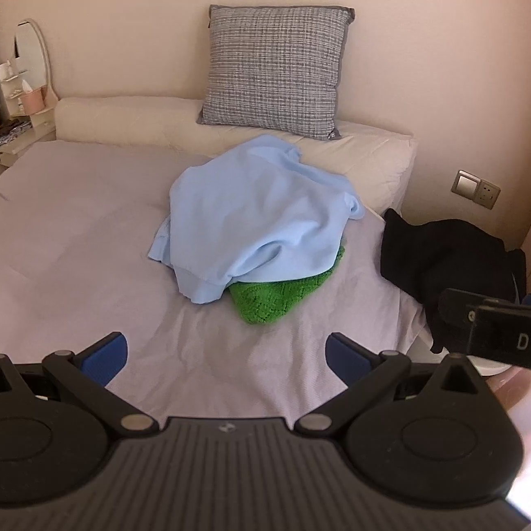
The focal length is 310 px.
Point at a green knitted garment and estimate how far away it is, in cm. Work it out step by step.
Position in the image: (270, 297)
Endpoints: (236, 309), (333, 270)
Apparent span = sqrt((333 - 236)**2 + (309 - 270)**2) = 105 px
True span ~ 19.6 cm
Distance from the camera = focal length * true span / apparent span = 310 * 19.6 / 105 = 57.9 cm
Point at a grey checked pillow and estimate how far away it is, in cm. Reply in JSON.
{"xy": [275, 69], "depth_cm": 66.3}
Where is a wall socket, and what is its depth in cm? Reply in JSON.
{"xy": [475, 189], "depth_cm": 71.8}
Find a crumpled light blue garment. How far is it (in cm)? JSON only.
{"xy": [258, 213], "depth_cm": 63.1}
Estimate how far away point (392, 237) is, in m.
0.688
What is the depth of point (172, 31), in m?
0.807
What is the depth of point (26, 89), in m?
1.253
